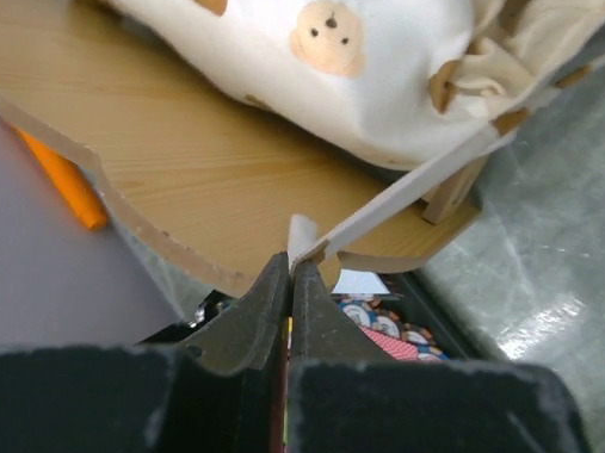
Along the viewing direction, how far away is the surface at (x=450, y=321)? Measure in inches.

Approx. 14.7 in

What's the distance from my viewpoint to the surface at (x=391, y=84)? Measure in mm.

Approx. 227 mm

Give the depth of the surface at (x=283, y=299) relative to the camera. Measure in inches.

Approx. 4.2 in

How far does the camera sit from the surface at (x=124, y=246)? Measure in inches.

Approx. 24.0 in

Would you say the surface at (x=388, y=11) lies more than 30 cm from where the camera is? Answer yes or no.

No

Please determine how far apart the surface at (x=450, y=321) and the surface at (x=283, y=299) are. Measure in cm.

Approx. 29.9 cm

